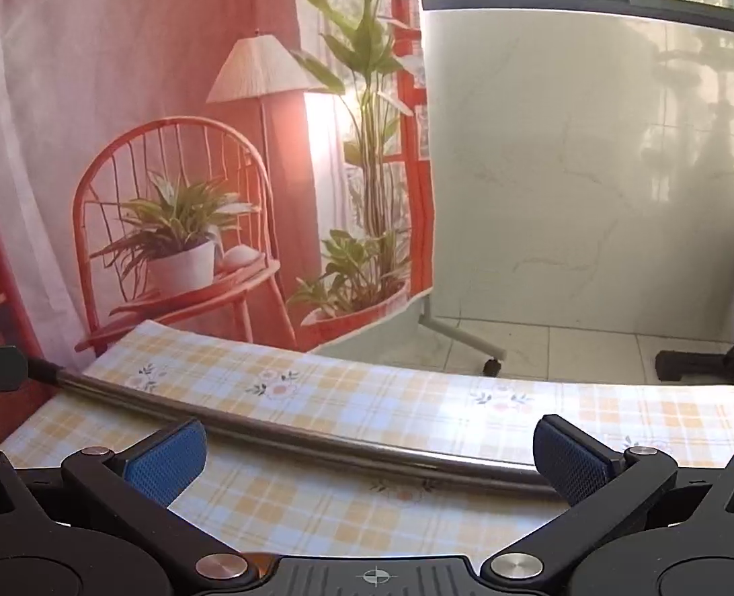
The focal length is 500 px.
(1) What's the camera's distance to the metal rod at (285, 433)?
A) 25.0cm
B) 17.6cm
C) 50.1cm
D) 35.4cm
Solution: C)
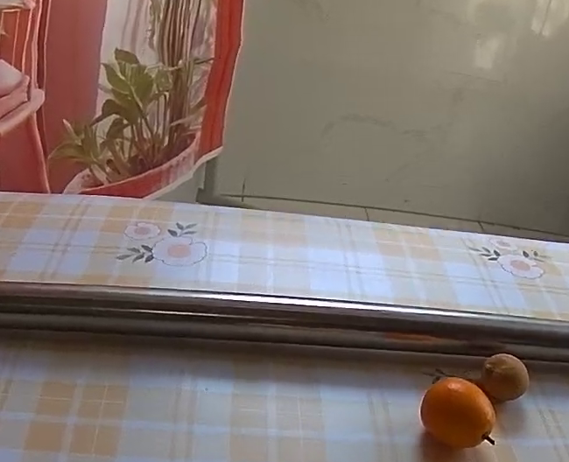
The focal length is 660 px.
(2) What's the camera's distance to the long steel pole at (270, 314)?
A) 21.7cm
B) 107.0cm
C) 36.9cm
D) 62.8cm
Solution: C)
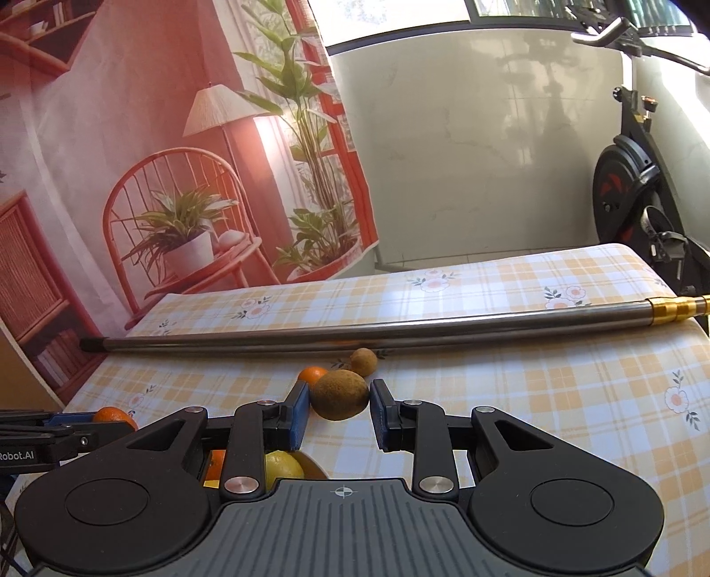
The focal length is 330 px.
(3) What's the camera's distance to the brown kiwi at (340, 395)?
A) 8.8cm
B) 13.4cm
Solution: B)
